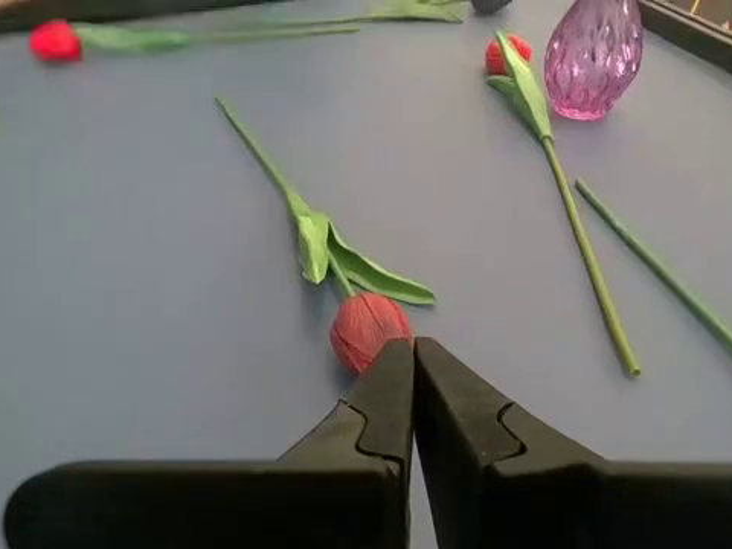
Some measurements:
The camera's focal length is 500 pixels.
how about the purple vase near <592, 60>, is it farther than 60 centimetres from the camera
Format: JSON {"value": false}
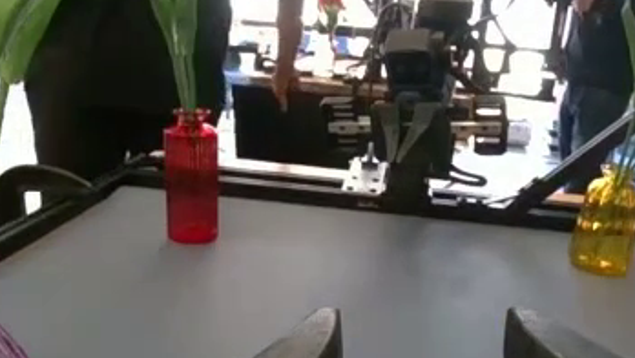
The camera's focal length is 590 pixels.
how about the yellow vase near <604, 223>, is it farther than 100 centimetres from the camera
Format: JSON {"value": false}
